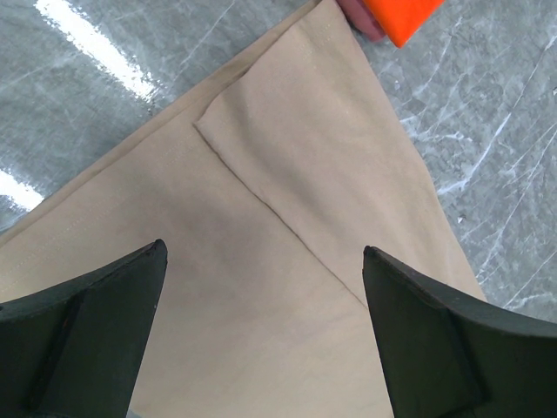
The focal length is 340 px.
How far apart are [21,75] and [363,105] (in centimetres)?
23.0

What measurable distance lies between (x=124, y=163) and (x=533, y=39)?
42.1 cm

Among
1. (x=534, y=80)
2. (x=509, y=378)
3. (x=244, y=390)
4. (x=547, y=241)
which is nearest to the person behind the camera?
(x=509, y=378)

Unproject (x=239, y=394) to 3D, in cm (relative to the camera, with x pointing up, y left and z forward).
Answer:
(-16.1, 3.3, 29.9)

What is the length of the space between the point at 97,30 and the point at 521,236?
514 mm

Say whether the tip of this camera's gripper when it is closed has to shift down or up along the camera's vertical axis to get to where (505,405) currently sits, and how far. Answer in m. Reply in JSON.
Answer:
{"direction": "down", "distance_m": 0.017}

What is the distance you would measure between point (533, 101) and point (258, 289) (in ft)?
1.229

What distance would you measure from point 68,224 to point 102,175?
0.118 ft

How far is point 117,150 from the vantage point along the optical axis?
207 mm

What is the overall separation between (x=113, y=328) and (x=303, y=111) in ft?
0.663

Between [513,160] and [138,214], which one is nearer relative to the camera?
[138,214]

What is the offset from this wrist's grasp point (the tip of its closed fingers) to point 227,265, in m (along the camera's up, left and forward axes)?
(-0.024, 0.032, 0.112)

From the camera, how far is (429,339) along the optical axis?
3.29 inches

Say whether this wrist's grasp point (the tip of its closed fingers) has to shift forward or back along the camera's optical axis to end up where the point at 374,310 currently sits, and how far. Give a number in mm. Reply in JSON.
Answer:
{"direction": "back", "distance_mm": 18}

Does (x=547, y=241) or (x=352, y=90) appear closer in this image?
(x=352, y=90)

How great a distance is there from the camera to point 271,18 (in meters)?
0.229

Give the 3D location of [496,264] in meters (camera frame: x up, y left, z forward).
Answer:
(-0.069, -0.283, 0.436)

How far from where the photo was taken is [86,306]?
0.289ft

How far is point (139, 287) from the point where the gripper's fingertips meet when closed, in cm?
5.2

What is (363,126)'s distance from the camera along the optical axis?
0.937ft

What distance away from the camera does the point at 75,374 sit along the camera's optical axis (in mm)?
84

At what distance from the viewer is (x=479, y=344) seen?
2.47 inches

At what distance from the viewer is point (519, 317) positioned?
0.240ft

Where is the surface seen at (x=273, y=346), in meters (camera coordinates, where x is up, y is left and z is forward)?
(-0.120, 0.003, 0.302)

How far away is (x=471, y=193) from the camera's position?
37.4cm

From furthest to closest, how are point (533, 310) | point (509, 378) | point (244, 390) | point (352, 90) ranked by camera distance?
1. point (533, 310)
2. point (244, 390)
3. point (352, 90)
4. point (509, 378)

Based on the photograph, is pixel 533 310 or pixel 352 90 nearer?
pixel 352 90
